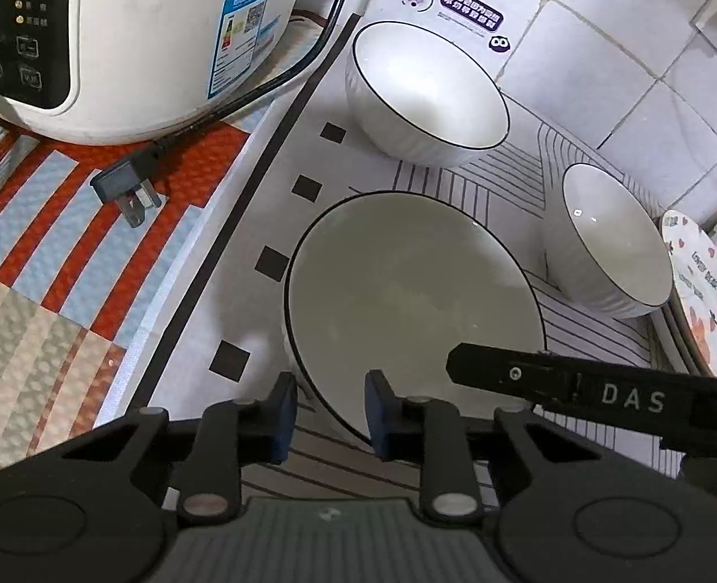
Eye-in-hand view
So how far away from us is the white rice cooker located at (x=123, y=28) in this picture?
134 mm

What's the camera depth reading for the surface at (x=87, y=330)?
169 mm

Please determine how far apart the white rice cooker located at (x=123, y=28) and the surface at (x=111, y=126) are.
60 mm

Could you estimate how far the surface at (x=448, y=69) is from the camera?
278 mm

